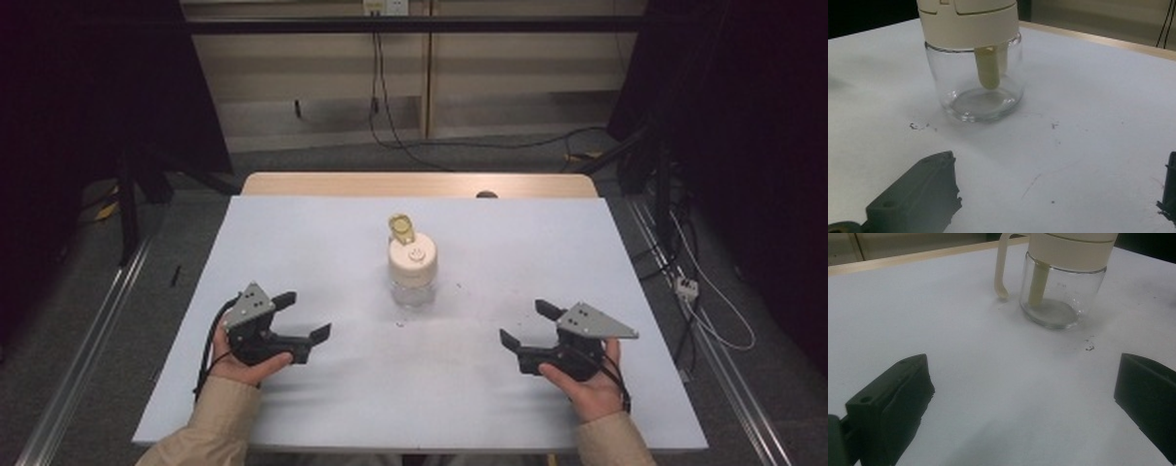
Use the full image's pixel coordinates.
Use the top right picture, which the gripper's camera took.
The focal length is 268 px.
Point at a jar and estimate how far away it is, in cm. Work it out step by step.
Position in the image: (976, 68)
Endpoints: (927, 61), (1021, 58)
Apparent size = √((1021 − 927)² + (61 − 58)²) = 94 px
Real size ≈ 8.0 cm
Distance from the camera = focal length × real size ÷ apparent size = 268 × 8.0 ÷ 94 = 22.8 cm
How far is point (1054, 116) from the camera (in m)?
0.257
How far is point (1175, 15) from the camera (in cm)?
122.7
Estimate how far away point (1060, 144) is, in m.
0.222
